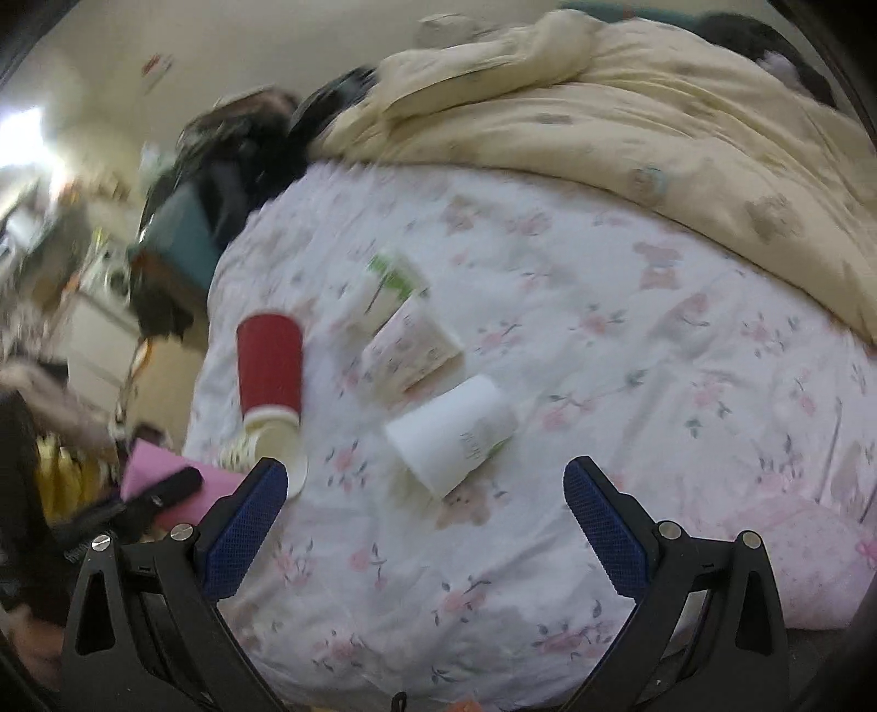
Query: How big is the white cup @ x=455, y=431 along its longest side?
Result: 8.0 cm
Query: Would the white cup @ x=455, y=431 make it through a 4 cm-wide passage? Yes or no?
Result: No
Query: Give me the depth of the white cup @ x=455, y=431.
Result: 21.5 cm
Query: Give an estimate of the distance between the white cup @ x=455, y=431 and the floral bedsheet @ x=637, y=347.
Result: 16.5 cm
